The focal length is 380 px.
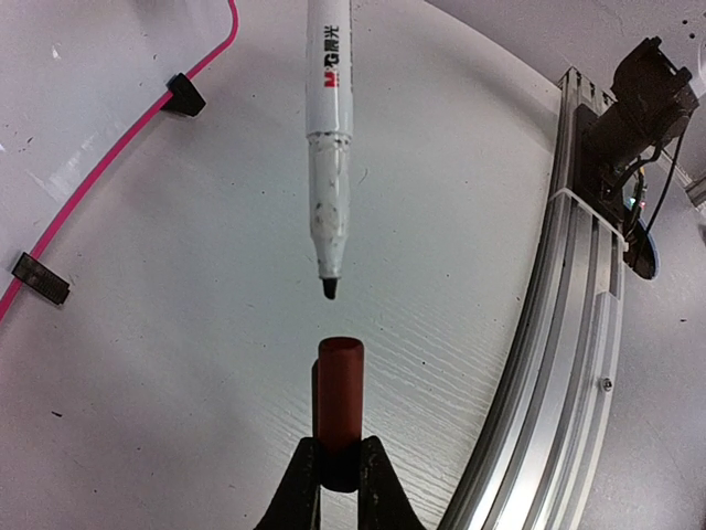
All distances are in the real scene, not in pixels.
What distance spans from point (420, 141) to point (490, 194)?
0.237 ft

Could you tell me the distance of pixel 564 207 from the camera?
0.983 ft

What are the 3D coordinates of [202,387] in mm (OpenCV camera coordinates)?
(-71, 64, 172)

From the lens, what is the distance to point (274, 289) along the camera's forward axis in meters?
0.206

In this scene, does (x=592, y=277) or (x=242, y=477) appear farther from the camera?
(x=592, y=277)

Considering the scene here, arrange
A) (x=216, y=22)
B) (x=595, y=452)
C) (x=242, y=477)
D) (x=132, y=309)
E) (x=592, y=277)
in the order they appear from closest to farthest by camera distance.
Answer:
(x=242, y=477)
(x=132, y=309)
(x=595, y=452)
(x=216, y=22)
(x=592, y=277)

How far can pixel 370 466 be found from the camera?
0.076 meters

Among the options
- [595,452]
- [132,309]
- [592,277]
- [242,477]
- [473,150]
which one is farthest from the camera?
[473,150]

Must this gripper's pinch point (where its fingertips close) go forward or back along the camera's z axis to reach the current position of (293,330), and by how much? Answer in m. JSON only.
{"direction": "forward", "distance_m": 0.105}

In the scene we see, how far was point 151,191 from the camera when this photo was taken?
212 millimetres

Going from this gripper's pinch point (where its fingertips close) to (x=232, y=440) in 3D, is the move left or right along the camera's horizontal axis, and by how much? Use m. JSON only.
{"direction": "left", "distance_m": 0.055}

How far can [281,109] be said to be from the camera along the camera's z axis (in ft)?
0.888

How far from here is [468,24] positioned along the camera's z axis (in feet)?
1.572

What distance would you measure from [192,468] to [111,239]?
135mm

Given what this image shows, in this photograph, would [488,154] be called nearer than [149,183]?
No

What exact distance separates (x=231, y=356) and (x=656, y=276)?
0.426 meters

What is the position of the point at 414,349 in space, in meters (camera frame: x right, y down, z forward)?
(0.041, 0.053, 0.212)

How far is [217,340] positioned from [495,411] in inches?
6.64

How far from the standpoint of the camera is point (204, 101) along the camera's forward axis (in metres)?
0.238

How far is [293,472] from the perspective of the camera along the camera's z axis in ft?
0.244

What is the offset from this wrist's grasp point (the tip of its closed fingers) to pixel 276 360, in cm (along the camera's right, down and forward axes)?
(-3.5, 0.1, 9.5)

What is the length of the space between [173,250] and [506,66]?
46.2 centimetres

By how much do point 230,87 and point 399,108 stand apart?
0.146 m

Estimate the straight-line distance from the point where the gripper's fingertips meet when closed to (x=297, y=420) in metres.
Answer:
0.092

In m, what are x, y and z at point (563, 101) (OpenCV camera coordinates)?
(0.303, -0.217, 0.427)

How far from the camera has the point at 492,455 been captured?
18.7 centimetres

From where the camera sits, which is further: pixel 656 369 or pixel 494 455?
pixel 656 369
